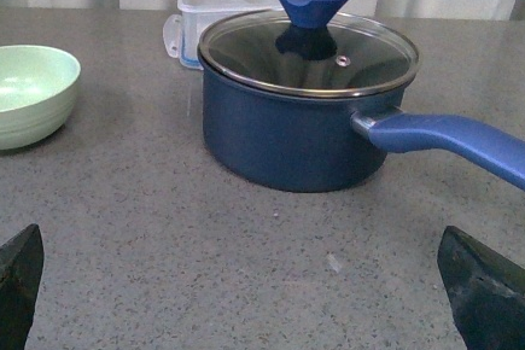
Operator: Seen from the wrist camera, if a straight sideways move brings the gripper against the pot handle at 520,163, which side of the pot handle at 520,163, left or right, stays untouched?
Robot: right
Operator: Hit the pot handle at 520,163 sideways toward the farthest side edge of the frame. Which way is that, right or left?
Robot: left
